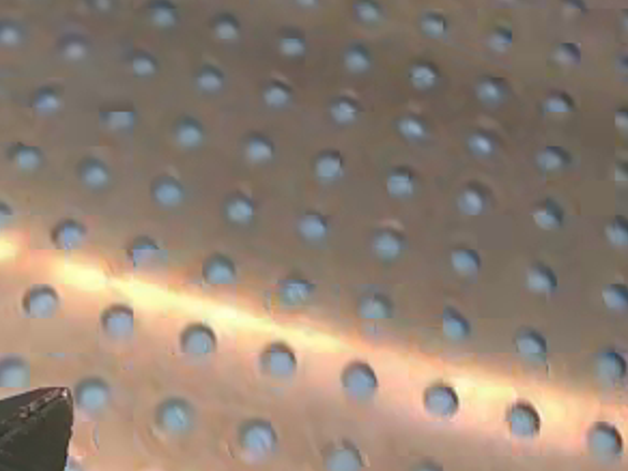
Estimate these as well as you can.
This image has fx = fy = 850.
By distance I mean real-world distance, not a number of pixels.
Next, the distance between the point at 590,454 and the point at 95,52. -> 14.3cm
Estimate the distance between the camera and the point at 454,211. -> 19.4cm
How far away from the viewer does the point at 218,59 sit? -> 21.0cm
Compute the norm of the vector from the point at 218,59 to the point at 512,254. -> 8.4cm
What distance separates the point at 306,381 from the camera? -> 16.7cm
